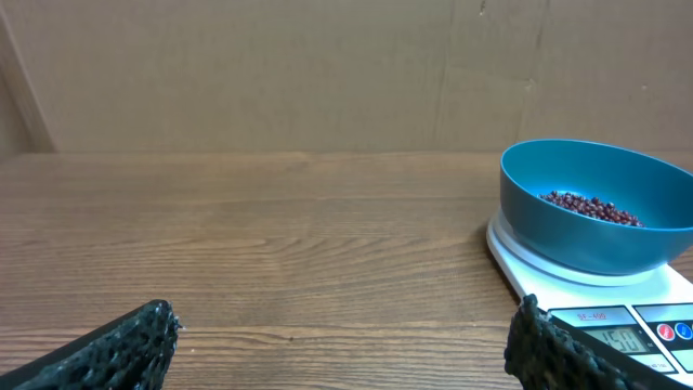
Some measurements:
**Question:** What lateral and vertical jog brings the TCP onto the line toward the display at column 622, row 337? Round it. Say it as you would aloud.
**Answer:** Twenty-one centimetres to the right and fourteen centimetres down.

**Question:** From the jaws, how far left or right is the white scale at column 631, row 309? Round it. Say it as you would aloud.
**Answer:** Twenty-three centimetres to the right.

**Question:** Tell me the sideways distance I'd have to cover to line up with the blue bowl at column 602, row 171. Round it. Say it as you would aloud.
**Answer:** Twenty-seven centimetres to the right.

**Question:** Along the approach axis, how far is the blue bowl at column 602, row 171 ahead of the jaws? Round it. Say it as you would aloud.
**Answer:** Twenty-eight centimetres.

